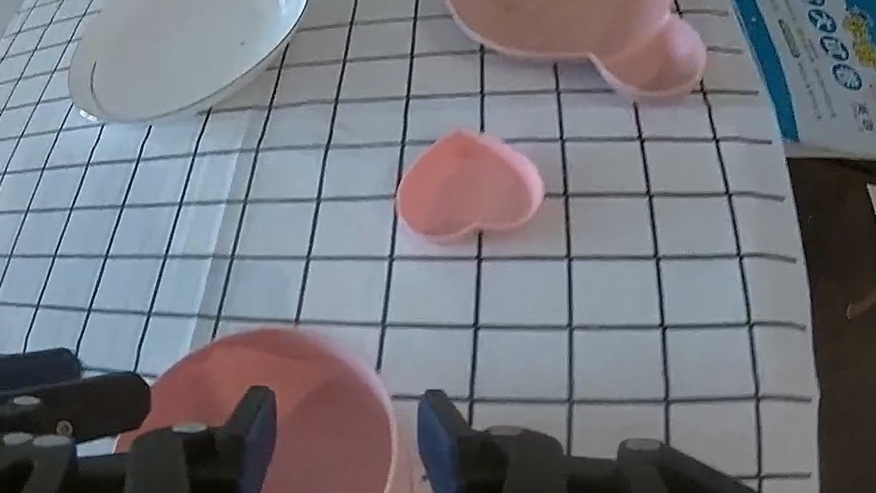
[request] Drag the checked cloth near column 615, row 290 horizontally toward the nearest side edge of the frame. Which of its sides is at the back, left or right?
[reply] left
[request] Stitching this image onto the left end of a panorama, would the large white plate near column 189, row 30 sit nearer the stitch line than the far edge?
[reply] no
